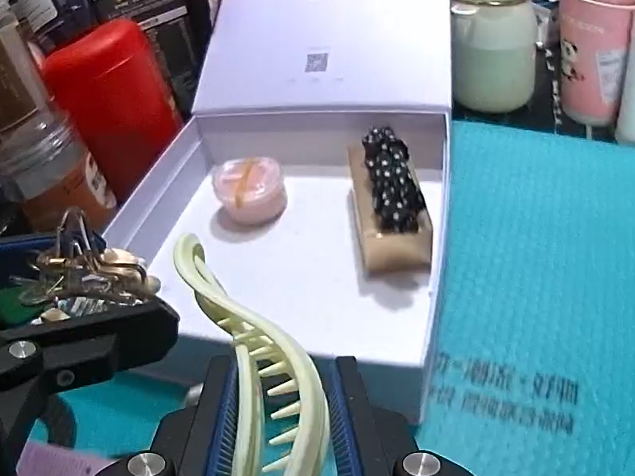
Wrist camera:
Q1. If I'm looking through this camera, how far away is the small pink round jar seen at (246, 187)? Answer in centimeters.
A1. 36.5 cm

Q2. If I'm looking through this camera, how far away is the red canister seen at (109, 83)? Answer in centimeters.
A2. 37.6 cm

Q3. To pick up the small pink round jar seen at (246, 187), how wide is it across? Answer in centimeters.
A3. 5.0 cm

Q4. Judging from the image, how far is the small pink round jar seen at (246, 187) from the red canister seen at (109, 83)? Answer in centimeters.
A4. 14.9 cm

